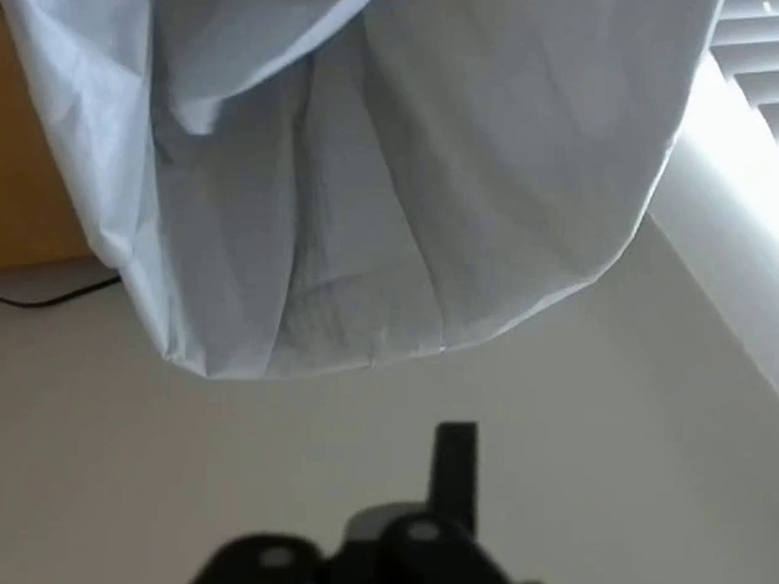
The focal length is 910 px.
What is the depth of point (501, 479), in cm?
60.9
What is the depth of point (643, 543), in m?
0.590
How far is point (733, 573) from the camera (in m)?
0.583
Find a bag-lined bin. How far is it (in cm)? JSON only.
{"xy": [514, 175], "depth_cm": 39.5}
